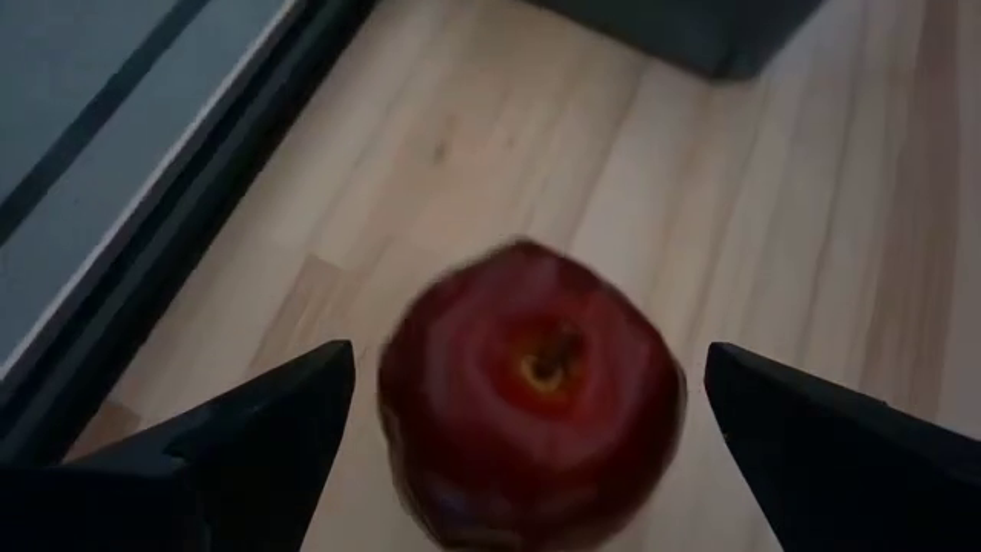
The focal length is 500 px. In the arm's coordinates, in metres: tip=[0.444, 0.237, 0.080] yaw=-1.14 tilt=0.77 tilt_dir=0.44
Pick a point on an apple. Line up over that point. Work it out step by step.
Apple: pixel (528, 390)
Spot straight below the gripper: (539, 367)
Gap right in the image: about -0.003 m
Gap up in the image: about -0.009 m
Image right, in the arm's axes = (cos(yaw), sin(yaw)) = (cos(-1.14), sin(-1.14)) = (0.418, -0.909)
Image up, in the arm's axes = (-sin(yaw), cos(yaw)) = (0.909, 0.418)
Move = gap right * image right + gap up * image up = -0.003 * (0.418, -0.909) + (-0.009) * (0.909, 0.418) = (-0.009, -0.001) m
New position = tip + move = (0.444, 0.237) + (-0.009, -0.001) = (0.435, 0.236) m
Distance to move = sqrt((-0.009)^2 + (-0.001)^2) = 0.009 m
Lined up before the move (within 0.02 m)? 0.009 < 0.02, so yes
